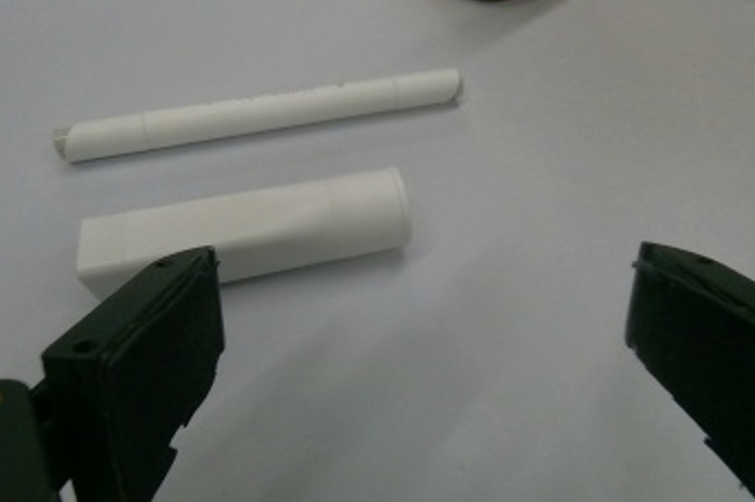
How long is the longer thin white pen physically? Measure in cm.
14.4 centimetres

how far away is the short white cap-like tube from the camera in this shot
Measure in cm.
12.5 centimetres

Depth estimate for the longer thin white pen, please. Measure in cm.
16.8 centimetres

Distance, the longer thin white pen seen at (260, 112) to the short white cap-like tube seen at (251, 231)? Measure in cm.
6.1 centimetres

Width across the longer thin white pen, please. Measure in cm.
1.2 centimetres

